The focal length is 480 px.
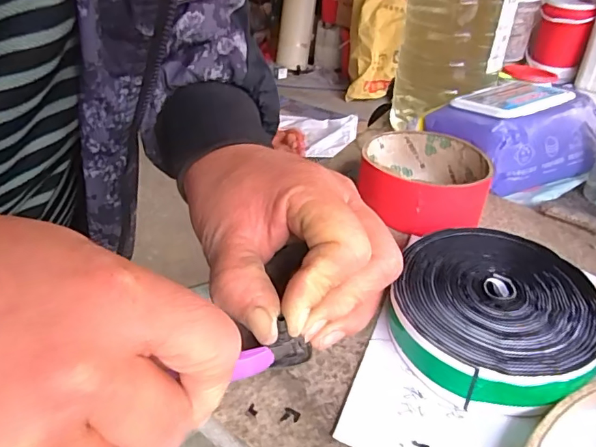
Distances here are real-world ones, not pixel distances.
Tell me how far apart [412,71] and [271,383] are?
0.340 metres

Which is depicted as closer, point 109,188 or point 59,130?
point 59,130

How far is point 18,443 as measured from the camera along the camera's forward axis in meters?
0.132

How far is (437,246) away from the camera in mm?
255

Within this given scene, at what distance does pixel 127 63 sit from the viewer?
26.0cm

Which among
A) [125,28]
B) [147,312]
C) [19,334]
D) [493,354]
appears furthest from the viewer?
[125,28]

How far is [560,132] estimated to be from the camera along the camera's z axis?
0.367m

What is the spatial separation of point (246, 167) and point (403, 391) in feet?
0.425

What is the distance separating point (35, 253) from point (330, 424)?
0.130 metres

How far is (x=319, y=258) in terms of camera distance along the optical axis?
0.682 feet

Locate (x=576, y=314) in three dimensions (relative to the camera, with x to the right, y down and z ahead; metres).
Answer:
(0.125, 0.041, 0.214)

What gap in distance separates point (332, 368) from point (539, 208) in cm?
20.5

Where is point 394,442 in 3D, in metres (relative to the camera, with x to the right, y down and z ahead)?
(0.039, 0.088, 0.191)

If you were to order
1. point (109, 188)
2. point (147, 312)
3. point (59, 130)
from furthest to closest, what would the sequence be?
point (109, 188) > point (59, 130) > point (147, 312)

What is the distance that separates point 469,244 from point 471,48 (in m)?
0.238

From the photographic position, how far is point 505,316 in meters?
0.214

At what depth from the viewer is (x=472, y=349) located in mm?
197

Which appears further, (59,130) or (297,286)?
(59,130)

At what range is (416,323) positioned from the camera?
21.1cm

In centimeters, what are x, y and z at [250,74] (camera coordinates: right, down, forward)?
(-3.1, -9.7, 31.4)

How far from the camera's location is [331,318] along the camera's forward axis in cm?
22.1

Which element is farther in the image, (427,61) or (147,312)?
(427,61)

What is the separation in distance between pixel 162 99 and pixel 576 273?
25.4cm
